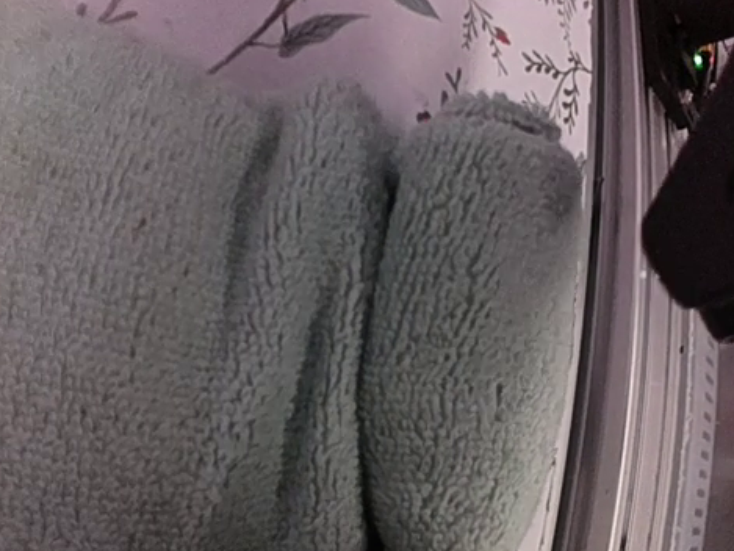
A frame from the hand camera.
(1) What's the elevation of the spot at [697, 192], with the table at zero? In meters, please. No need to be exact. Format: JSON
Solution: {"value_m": 0.07}
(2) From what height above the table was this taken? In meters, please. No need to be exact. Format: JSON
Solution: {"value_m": 0.09}
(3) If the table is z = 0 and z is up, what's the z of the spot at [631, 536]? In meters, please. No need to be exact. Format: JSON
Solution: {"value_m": 0.00}
